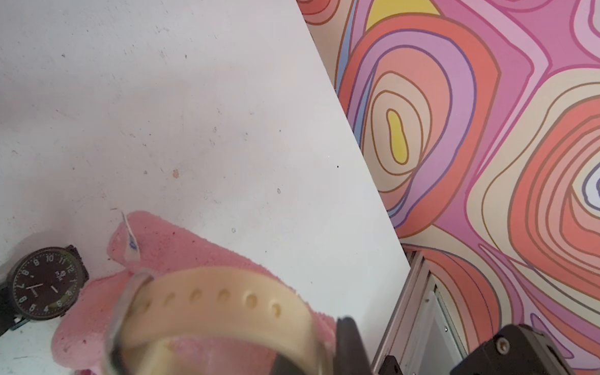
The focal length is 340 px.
i need the depth for pixel (112, 176)
Use inches. Number only.
=> 10.7
how far away is pixel (148, 150) from the camera in this shot
Use inches. Number only.
=> 11.7
I'm trying to figure out if pixel (34, 153) or pixel (344, 8) is closer to the camera. Which?
=> pixel (34, 153)
What's the z-distance of pixel (553, 98) from the camera, in inches? Number only.
=> 16.9
Distance of pixel (111, 197) from the lens, in inches? Number only.
=> 10.6
